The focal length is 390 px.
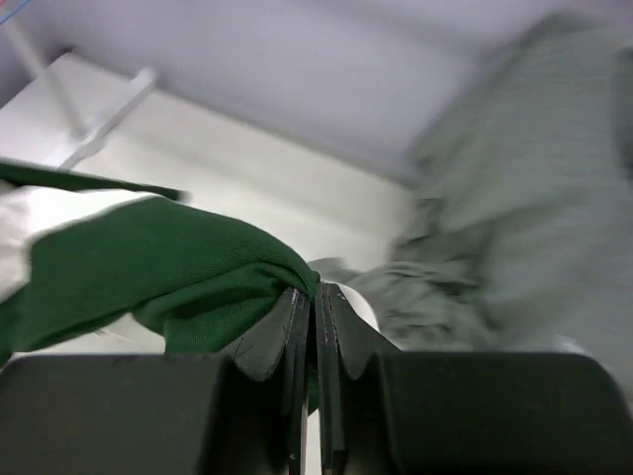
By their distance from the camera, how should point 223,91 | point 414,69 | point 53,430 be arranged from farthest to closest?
point 223,91 > point 414,69 > point 53,430

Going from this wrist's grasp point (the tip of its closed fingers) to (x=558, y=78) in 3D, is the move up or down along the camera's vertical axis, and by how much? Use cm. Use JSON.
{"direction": "up", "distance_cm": 16.7}

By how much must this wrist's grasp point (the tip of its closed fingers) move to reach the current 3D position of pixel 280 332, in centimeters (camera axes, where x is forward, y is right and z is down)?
(-5.7, -0.8, 0.2)

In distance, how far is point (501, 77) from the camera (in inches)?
16.64

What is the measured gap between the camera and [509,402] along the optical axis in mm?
30

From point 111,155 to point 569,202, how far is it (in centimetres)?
67.7

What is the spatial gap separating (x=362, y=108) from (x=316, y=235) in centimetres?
22.0

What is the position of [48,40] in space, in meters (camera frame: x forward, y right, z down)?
(0.766, -0.525, -0.389)

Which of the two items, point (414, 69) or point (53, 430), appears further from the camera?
point (414, 69)

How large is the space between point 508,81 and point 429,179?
18.3cm

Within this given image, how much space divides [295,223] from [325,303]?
0.531m

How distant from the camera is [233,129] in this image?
72.5 centimetres

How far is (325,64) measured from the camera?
1.945ft

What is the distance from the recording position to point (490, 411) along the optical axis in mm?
30

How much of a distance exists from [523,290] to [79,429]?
48.5cm

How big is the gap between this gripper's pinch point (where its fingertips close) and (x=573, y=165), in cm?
32.3

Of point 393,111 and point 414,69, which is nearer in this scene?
point 414,69

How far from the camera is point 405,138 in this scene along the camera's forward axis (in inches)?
25.71

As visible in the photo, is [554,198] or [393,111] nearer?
[554,198]

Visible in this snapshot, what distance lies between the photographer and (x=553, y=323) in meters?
0.394

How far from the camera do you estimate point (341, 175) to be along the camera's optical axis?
2.283ft

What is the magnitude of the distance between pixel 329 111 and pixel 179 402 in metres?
0.676

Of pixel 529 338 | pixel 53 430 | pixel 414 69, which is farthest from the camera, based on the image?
pixel 414 69

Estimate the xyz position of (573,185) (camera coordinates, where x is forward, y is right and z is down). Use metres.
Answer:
(0.354, 0.239, -0.046)

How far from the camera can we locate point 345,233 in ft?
2.110

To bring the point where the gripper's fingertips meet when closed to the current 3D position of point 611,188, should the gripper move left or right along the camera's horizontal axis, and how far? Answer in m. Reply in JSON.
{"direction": "right", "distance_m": 0.247}

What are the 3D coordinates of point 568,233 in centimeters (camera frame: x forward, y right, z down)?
(37.0, 24.4, -0.3)
